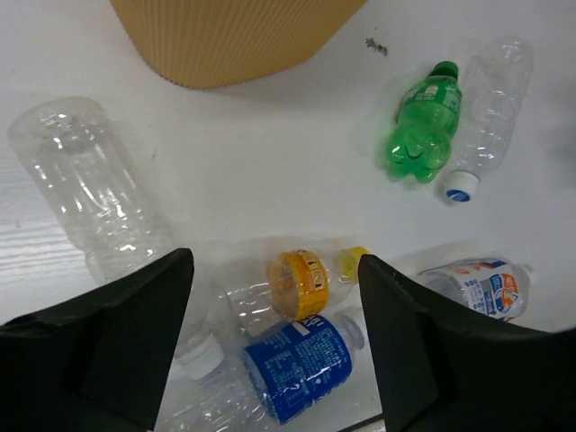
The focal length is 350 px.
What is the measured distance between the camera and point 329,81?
0.37 m

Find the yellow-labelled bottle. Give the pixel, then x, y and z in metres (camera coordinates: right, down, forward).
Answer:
(301, 284), at (0.011, 0.050, 0.270)

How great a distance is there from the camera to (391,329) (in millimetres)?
101

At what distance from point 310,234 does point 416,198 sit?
0.450ft

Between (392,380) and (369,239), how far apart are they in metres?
0.27

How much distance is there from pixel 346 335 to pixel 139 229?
0.20 metres

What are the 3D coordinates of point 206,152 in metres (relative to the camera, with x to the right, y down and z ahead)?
(-0.071, -0.059, 0.310)

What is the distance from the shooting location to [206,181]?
1.006 ft

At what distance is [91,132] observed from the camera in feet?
0.91

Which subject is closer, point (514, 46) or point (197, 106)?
point (197, 106)

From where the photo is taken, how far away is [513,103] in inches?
17.31

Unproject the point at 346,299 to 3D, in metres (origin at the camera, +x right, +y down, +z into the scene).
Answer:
(0.056, 0.077, 0.341)

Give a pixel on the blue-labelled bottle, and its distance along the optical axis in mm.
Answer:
(296,365), 257 mm

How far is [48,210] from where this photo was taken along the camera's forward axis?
26.0cm

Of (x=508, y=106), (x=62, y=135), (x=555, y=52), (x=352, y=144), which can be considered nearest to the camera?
(x=62, y=135)

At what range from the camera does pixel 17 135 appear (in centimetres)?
25.9

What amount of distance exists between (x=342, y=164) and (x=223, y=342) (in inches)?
8.01

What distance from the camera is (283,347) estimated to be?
0.869 ft

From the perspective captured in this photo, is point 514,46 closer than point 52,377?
No

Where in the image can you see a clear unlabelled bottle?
[85, 189]
